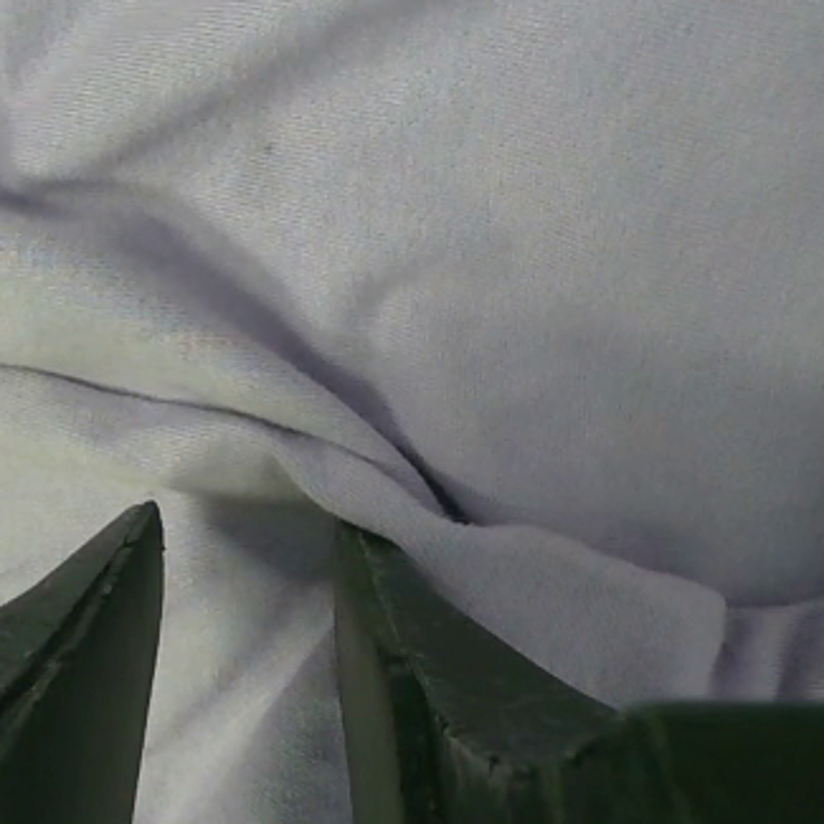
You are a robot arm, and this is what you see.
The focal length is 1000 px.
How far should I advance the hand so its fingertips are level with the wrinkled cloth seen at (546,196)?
In the pointing direction, the distance still to close between the jaws and the wrinkled cloth seen at (546,196) is 2.1 centimeters.
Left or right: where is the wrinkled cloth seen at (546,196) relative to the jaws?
To grasp the wrinkled cloth seen at (546,196), the jaws have to slide right.
